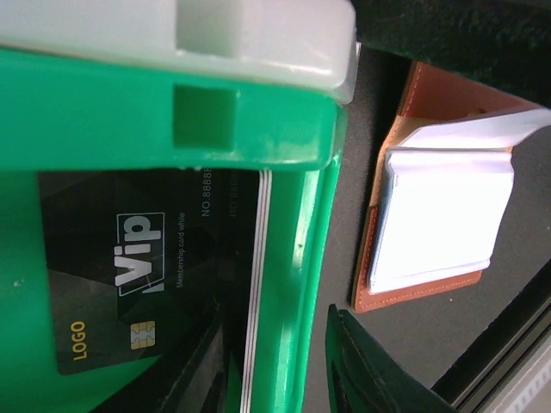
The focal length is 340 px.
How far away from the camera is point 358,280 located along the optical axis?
0.17 meters

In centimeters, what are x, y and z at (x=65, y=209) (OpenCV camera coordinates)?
(-6.0, 0.0, 9.6)

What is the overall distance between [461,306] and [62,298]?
0.778 feet

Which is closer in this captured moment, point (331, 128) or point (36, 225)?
point (331, 128)

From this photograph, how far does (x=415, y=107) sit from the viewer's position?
14.1 centimetres

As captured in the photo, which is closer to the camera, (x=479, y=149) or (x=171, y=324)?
(x=171, y=324)

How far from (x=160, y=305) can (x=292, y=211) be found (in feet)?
0.21

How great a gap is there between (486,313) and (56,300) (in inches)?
10.92

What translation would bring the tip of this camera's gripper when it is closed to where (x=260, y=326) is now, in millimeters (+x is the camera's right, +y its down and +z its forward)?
(-5, 1, 2)

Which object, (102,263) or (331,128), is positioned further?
(102,263)

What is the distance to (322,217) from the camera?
0.09 meters

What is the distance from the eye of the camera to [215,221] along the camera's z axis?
0.12m

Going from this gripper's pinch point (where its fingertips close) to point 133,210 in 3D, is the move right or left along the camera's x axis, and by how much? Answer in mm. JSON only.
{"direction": "left", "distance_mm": 45}

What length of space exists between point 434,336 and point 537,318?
0.14 m

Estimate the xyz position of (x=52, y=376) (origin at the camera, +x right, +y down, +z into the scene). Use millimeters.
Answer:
(-74, 55, 111)

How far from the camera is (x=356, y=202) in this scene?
6.29 inches

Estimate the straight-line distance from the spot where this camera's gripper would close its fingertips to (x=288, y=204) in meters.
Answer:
0.04

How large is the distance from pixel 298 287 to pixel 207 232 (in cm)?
4.1

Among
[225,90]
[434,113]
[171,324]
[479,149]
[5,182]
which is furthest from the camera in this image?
[479,149]

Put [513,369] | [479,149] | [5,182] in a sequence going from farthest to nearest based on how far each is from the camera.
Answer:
1. [513,369]
2. [479,149]
3. [5,182]

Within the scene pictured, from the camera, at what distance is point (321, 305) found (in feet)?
0.56

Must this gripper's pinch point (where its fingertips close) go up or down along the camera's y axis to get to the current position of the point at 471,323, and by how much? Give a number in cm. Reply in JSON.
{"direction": "down", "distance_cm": 5.1}

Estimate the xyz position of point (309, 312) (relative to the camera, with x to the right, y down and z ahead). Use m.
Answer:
(0.009, 0.030, 0.096)

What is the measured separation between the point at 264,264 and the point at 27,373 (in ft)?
0.28

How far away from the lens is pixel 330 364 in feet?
0.20

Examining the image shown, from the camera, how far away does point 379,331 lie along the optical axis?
0.650 ft

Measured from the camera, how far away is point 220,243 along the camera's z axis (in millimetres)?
119
